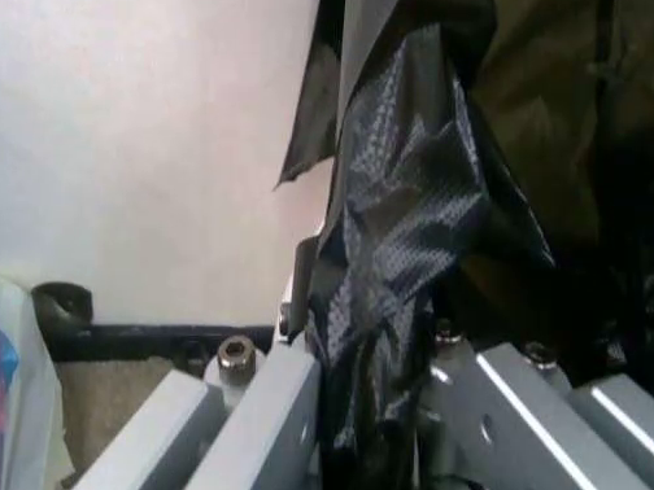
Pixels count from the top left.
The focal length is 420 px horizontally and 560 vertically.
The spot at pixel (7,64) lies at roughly 13.3 inches from the camera.
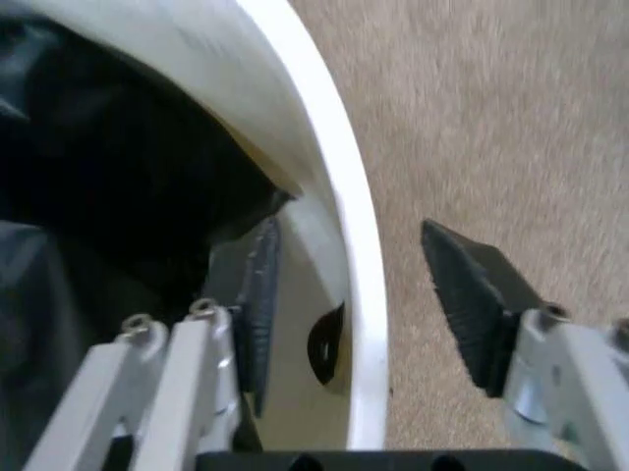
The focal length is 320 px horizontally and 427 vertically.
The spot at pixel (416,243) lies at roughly 13.9 inches from the camera.
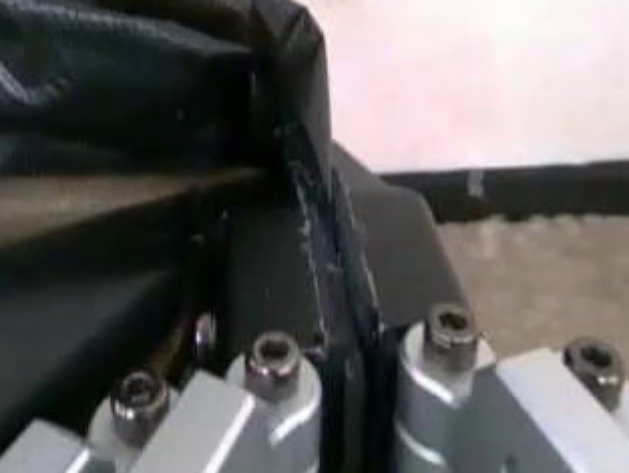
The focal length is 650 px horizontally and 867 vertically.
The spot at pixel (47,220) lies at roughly 4.2 inches from the camera.
